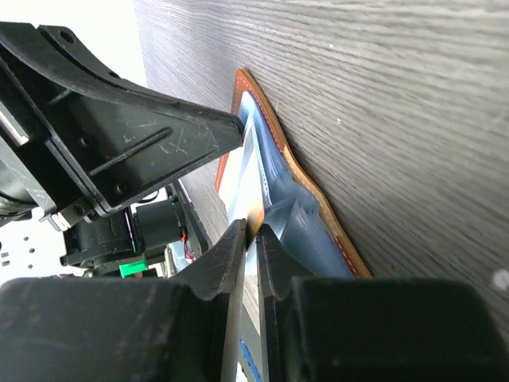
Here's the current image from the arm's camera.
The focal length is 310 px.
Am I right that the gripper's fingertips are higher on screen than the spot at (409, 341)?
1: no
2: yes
2
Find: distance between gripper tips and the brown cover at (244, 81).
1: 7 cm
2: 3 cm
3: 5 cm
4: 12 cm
1
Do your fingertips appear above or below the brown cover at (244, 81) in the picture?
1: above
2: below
2
